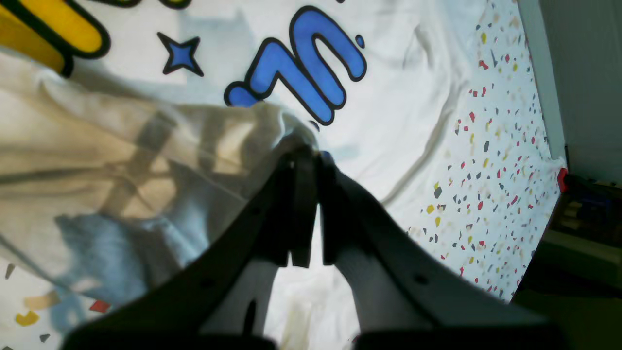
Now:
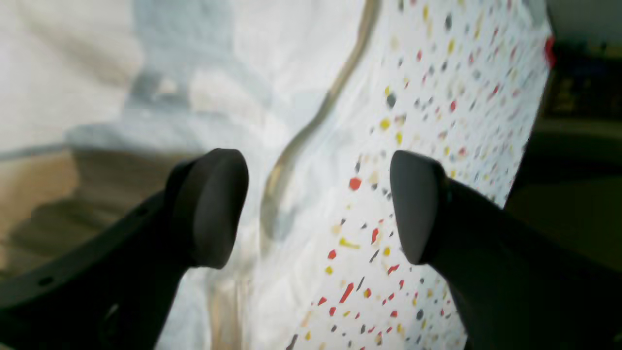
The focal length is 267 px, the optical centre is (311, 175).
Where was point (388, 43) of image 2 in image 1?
[444, 154]
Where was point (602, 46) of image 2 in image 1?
[612, 184]
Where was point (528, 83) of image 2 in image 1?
[541, 201]
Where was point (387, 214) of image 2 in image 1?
hidden
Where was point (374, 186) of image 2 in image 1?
hidden
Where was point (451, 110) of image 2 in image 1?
[478, 208]
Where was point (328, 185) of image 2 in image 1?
hidden
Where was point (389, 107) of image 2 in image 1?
[436, 197]
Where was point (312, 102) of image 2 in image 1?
[391, 184]
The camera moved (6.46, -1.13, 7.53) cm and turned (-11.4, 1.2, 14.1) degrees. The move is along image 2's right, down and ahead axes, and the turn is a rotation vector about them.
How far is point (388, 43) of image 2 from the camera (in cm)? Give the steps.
Match in image 1: (444, 154)
Lens distortion: small
With the camera's turn undone = (444, 154) rotated by (11.4, -1.2, -14.1) degrees = (427, 67)
Disparity in x = 427 − 388 = 39 px
Pixels from centre = 427 − 311 = 116 px
Depth = (focal length × move right − pixels from centre × move ahead) ÷ disparity = (267 × 6.46 − 116 × 7.53) ÷ 39 = (1724.82 − 873.48) ÷ 39 = 851.34 ÷ 39 = 21.8 cm
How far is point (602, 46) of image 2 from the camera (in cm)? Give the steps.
Match in image 1: (612, 184)
Lens distortion: too large to triangulate
Depth ≈ 41.7 cm
